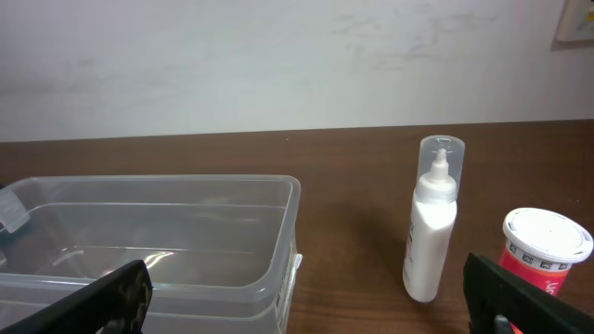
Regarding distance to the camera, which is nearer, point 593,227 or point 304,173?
point 593,227

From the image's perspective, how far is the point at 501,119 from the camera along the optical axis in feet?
1.893

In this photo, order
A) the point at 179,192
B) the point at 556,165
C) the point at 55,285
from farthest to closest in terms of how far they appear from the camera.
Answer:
the point at 556,165, the point at 179,192, the point at 55,285

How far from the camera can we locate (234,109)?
632 mm

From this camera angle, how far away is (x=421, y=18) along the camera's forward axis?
508 mm

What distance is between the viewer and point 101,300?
0.228 ft

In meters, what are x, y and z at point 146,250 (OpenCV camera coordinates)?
(-0.174, 0.100, 0.352)

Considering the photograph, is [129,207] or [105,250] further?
[105,250]

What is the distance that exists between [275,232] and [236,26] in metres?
0.414

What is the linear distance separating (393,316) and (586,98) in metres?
0.584

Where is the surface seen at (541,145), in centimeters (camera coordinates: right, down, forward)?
(40.7, -3.4, 49.1)

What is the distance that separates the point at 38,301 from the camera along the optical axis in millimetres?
216

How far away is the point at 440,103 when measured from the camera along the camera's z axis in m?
0.576

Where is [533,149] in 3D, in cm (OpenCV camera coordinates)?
(38.3, -2.6, 47.8)

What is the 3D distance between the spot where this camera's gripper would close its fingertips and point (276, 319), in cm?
12.6

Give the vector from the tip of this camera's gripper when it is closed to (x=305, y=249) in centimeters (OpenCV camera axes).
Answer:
(1.3, 5.8, 24.1)

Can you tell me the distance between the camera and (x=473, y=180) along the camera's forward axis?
1.385 feet

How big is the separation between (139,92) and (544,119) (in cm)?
81.2

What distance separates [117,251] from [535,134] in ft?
2.205

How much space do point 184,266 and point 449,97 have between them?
53.6 centimetres

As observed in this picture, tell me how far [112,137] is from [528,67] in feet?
2.841

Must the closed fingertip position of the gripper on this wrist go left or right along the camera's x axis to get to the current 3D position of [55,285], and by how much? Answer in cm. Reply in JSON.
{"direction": "left", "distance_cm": 16.1}

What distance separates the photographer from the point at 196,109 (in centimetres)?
64.3

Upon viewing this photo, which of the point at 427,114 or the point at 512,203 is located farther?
the point at 427,114

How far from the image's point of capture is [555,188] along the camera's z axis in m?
0.389

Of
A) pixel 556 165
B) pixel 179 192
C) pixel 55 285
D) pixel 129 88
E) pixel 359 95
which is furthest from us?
pixel 129 88

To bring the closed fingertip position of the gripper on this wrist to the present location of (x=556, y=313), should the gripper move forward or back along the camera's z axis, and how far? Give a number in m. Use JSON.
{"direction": "back", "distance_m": 0.036}
